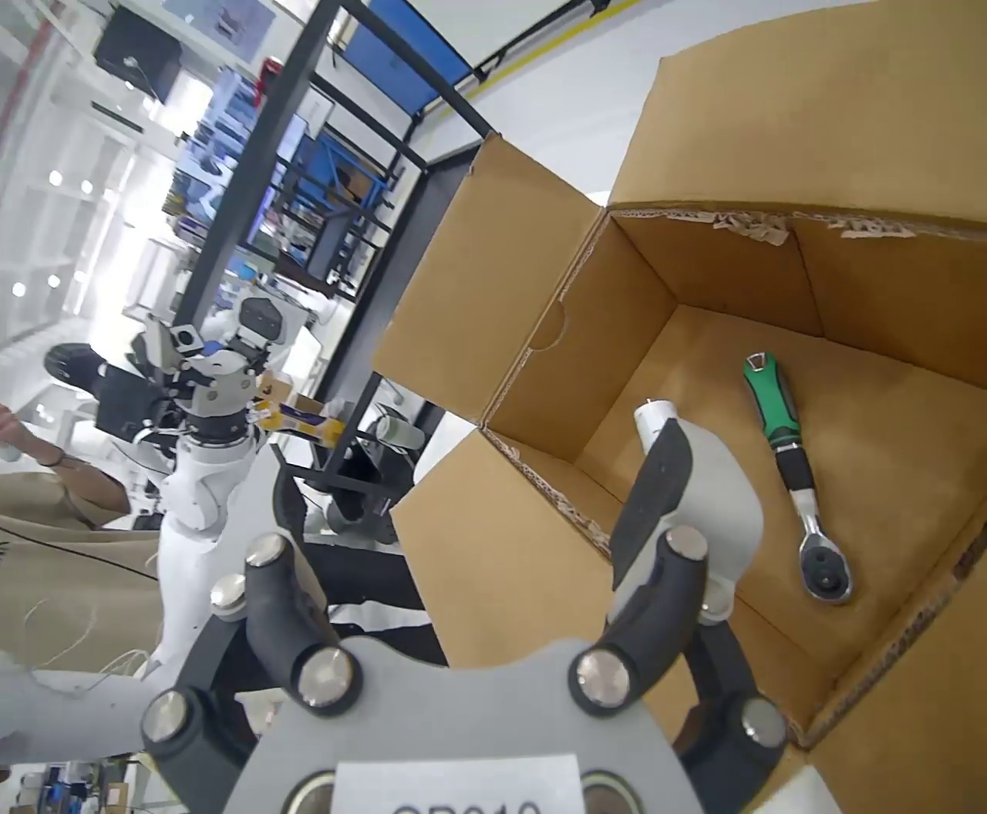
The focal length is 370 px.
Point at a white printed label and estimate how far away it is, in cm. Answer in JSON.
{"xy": [515, 784], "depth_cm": 4.9}
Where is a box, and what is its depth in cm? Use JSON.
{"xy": [800, 202], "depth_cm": 19.5}
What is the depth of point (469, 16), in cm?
248.9
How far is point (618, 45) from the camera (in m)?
1.79
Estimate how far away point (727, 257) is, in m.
0.28
